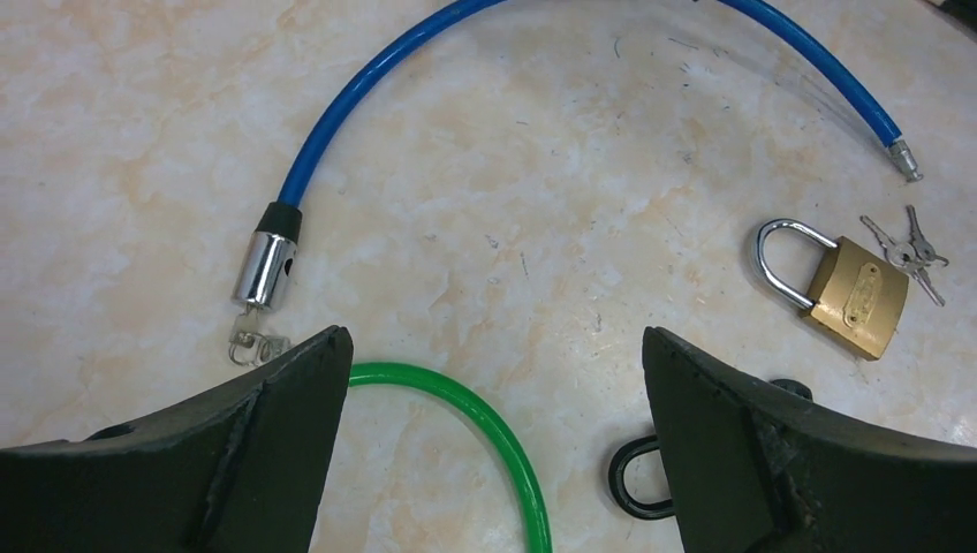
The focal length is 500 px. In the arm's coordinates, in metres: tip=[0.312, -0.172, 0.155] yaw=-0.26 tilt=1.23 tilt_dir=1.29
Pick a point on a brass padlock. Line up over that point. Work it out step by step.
Brass padlock: pixel (853, 302)
Spot straight below the gripper: (483, 397)
Gap right in the picture ≈ 0.232 m
Gap up in the picture ≈ 0.061 m
Picture right, in the arm's axes = (cos(yaw), sin(yaw)) = (cos(-0.26), sin(-0.26)) = (0.966, -0.257)
Picture up, in the arm's axes = (-sin(yaw), cos(yaw)) = (0.257, 0.966)
Move = gap right × picture right + gap up × picture up = 0.232 × (0.966, -0.257) + 0.061 × (0.257, 0.966) = (0.240, -0.001) m
Goal = tip + move = (0.312, -0.172) + (0.240, -0.001) = (0.552, -0.173) m
Length of the move = √(0.240² + (-0.001)²) = 0.240 m
Lined up already (within 0.02 m)? 0.240 ≥ 0.02, so no
